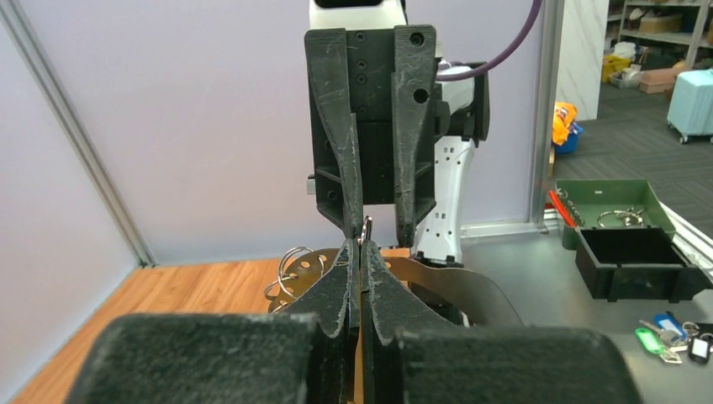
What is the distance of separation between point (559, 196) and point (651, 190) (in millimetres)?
189

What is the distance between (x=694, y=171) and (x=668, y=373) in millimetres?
2811

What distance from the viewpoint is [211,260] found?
3.248ft

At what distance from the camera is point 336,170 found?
206mm

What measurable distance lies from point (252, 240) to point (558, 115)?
9.316 ft

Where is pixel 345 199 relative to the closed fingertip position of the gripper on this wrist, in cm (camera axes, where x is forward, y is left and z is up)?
(1.8, 0.7, 2.0)

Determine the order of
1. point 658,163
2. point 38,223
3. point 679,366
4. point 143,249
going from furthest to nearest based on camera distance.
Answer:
point 658,163 > point 143,249 > point 38,223 > point 679,366

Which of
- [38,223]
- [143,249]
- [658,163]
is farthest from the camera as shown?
[658,163]

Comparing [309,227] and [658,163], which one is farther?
[658,163]

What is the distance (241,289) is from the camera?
0.80m

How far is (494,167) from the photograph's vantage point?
0.81m

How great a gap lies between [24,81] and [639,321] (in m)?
1.22

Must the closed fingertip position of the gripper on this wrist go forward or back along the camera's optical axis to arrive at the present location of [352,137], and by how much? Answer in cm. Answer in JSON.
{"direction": "forward", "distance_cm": 2.9}

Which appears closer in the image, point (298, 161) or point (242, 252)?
point (298, 161)

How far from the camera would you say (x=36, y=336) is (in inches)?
27.61

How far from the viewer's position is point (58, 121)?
790mm

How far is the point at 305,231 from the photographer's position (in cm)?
92.6

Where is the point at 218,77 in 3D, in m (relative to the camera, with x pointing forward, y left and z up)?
(0.753, 0.302, 0.268)

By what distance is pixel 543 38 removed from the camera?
2.180 ft

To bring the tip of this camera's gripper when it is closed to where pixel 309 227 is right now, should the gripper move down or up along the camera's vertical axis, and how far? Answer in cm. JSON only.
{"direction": "down", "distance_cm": 3.8}

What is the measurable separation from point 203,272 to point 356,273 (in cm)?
87.7

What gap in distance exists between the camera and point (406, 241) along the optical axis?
15.6 cm

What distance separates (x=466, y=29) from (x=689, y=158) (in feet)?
9.86

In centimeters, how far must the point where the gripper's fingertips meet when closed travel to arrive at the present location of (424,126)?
7.2

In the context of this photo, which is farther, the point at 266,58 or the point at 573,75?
the point at 573,75

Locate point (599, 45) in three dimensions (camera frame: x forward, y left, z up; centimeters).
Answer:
(342.6, -225.7, 152.2)

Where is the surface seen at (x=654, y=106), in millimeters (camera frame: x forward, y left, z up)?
(3706, -3006, 1023)
